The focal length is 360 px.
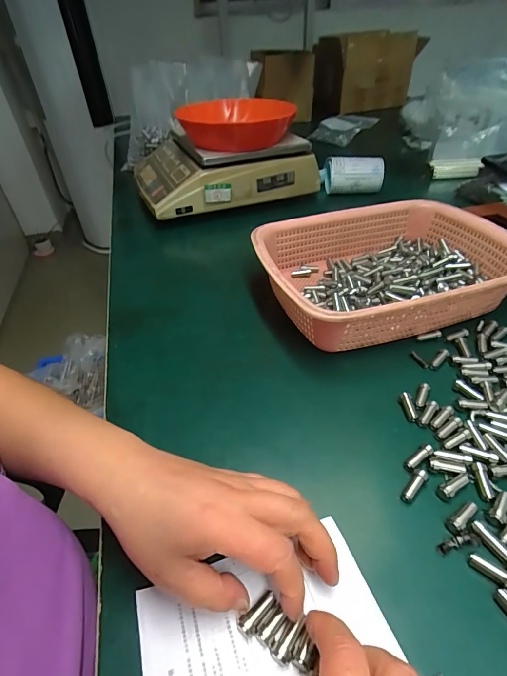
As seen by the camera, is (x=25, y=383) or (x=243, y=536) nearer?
(x=243, y=536)

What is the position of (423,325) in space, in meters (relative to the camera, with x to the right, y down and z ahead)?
(0.183, -0.014, 0.393)

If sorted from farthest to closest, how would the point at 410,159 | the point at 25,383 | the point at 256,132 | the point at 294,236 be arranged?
the point at 410,159 → the point at 256,132 → the point at 294,236 → the point at 25,383

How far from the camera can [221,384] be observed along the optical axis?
377 mm

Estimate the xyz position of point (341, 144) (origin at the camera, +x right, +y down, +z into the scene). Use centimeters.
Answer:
(25.5, -55.7, 104.9)

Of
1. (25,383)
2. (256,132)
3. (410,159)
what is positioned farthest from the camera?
(410,159)

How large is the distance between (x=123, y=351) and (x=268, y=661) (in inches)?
12.21

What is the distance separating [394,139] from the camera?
120.3 centimetres

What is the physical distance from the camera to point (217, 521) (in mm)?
197

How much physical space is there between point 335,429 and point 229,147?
0.55m

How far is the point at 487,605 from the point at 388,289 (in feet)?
1.01

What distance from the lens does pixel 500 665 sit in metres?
0.20

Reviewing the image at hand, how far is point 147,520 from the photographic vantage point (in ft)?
0.66

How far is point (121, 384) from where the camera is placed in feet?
1.25

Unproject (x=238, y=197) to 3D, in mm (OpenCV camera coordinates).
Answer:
(-27, -256, 662)

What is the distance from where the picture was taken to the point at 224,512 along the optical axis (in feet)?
0.66

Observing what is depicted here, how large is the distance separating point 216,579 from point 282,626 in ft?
0.16

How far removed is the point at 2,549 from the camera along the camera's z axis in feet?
0.63

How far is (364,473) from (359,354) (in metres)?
0.14

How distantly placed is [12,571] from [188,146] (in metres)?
0.70

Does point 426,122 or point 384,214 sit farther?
point 426,122

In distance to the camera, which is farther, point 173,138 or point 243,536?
point 173,138

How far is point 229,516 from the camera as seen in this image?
0.20 meters
